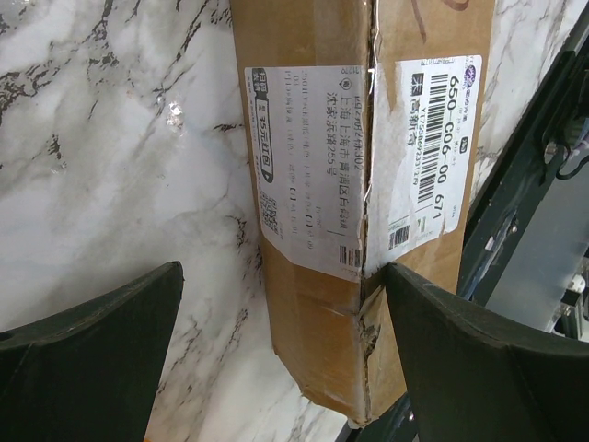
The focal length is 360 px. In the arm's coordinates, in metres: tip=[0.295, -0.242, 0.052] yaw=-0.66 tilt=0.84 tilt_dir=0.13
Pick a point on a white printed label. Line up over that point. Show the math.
White printed label: pixel (306, 110)
Going straight down, the gripper lands at: (235, 244)
Gap right in the picture: about 0.002 m
Gap up in the picture: about 0.063 m
Picture right, in the arm's axes = (cos(yaw), sin(yaw)) = (cos(-0.66), sin(-0.66)) = (0.790, -0.613)
Picture up, in the arm's axes = (-sin(yaw), cos(yaw)) = (0.613, 0.790)
Move = gap right * picture right + gap up * picture up = 0.002 * (0.790, -0.613) + 0.063 * (0.613, 0.790) = (0.040, 0.049) m
New position = tip + move = (0.295, -0.242) + (0.040, 0.049) = (0.335, -0.193) m
Distance to move = sqrt(0.040^2 + 0.049^2) = 0.063 m
Already lined up (within 0.02 m)? 0.063 >= 0.02, so no
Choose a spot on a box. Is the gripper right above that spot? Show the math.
Box: pixel (363, 91)
Going straight down, the gripper lands at: (235, 244)
Gap right in the picture: about 0.005 m
Gap up in the picture: about 0.068 m
Picture right, in the arm's axes = (cos(yaw), sin(yaw)) = (cos(-0.66), sin(-0.66)) = (0.790, -0.613)
Picture up, in the arm's axes = (-sin(yaw), cos(yaw)) = (0.613, 0.790)
Move = gap right * picture right + gap up * picture up = 0.005 * (0.790, -0.613) + 0.068 * (0.613, 0.790) = (0.046, 0.051) m
New position = tip + move = (0.295, -0.242) + (0.046, 0.051) = (0.341, -0.191) m
Distance to move = sqrt(0.046^2 + 0.051^2) = 0.069 m
Lined up (within 0.02 m)? 0.069 >= 0.02, so no
